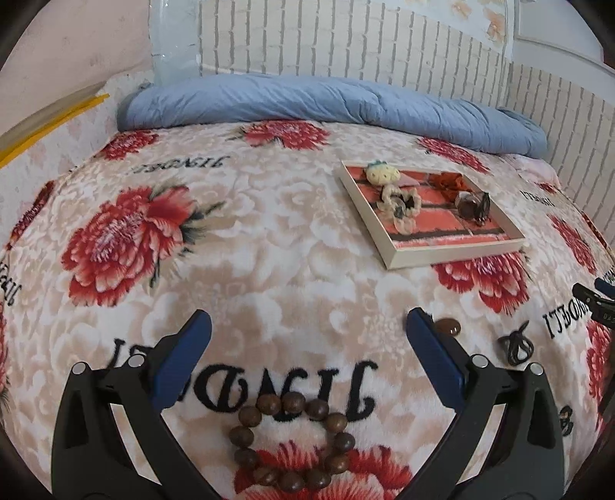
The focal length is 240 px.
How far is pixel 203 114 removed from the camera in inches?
26.39

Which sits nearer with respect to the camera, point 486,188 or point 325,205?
point 325,205

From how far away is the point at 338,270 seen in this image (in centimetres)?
27.6

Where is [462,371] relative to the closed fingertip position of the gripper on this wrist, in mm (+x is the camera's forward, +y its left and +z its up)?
(-71, -53, -9)

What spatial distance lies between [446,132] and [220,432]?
104.8cm

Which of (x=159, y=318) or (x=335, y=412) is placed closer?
(x=335, y=412)

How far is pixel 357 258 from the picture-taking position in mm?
292

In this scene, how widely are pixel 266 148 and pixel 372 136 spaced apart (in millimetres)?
346

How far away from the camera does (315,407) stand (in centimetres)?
15.7

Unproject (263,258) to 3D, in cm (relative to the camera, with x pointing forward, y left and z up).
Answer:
(28.1, 5.2, -1.6)

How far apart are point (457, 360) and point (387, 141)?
718mm

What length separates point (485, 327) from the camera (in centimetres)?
22.4

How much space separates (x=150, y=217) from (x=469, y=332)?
0.48m

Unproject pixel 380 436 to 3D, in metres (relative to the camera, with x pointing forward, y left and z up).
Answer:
(0.144, -0.061, -0.160)

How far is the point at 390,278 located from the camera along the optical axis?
0.28 meters

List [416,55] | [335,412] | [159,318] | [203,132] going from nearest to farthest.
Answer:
[335,412] → [159,318] → [203,132] → [416,55]

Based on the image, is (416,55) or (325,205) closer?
(325,205)

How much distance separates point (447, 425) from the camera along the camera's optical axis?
0.468 feet

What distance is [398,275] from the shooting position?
0.913 ft

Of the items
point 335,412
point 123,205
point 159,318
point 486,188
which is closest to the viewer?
point 335,412

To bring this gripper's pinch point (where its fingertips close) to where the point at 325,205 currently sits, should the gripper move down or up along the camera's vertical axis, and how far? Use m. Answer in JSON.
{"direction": "up", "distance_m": 0.095}

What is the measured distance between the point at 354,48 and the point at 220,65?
2.206 feet

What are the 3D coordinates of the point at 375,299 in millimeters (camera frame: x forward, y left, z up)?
(252, -75, -61)

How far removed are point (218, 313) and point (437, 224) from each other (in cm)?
35.6

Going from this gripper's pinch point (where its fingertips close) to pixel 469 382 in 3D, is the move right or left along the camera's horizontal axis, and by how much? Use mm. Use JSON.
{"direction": "right", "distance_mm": 55}

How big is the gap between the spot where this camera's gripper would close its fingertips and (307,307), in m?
0.11

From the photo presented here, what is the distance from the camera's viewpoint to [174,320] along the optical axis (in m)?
0.21
